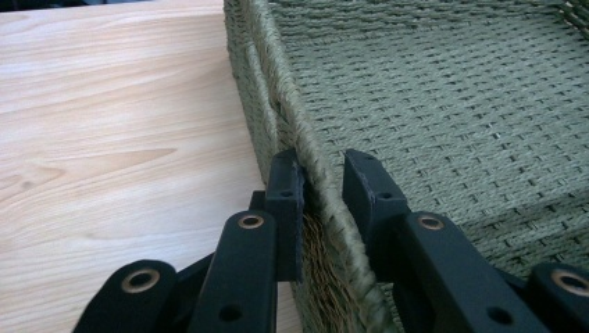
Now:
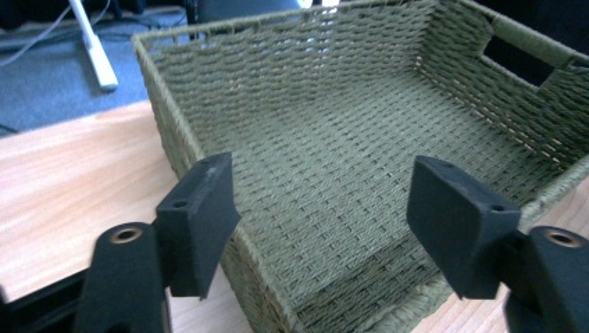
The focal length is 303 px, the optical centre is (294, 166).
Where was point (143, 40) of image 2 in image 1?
out of view
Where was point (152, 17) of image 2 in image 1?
out of view
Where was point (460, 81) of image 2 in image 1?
out of view
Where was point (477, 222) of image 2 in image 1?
on the gripper
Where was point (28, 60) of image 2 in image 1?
out of view
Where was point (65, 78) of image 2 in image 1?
out of view
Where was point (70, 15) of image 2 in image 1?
out of view
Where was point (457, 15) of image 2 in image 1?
out of view
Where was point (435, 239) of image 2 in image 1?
on the gripper
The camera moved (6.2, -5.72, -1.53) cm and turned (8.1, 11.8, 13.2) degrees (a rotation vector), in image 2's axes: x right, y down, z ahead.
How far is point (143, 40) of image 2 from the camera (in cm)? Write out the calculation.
Same point in image 1: out of view, so can't triangulate
Estimated depth ≈ 23.5 cm
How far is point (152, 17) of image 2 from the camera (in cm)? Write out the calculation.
Same point in image 1: out of view, so can't triangulate
Estimated depth ≈ 181.0 cm
